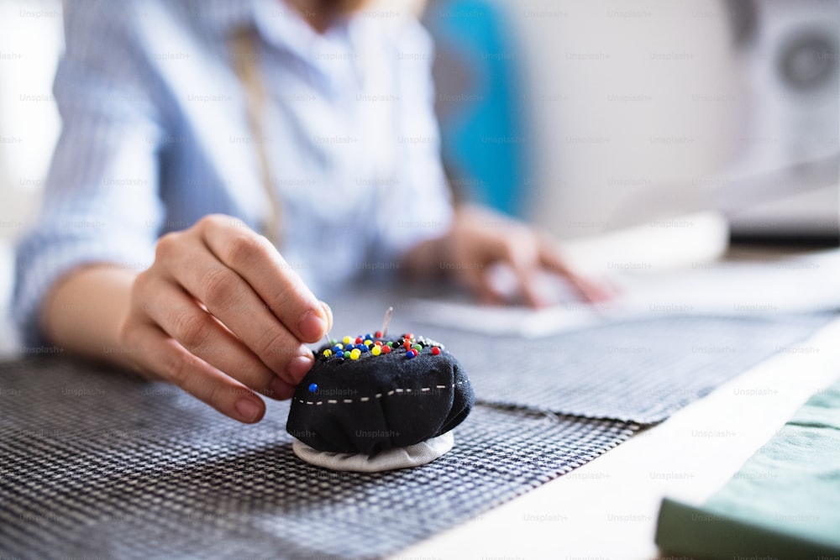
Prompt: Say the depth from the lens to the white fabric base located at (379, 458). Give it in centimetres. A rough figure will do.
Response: 46

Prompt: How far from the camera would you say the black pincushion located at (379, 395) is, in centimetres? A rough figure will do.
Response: 45

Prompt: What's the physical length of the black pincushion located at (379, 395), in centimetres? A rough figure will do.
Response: 9

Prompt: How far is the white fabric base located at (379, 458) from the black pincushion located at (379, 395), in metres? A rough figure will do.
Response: 0.03

